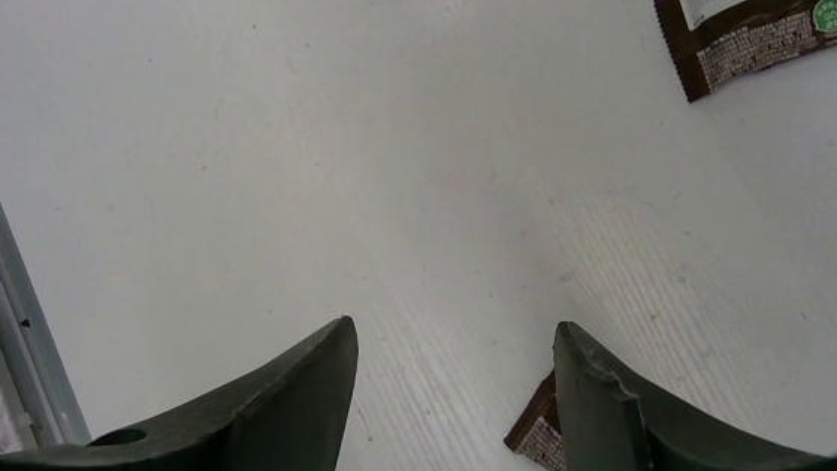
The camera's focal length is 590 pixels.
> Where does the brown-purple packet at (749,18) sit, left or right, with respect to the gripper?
Going by the photo, right.
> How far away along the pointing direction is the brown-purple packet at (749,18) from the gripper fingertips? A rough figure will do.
18 cm along the approach axis.
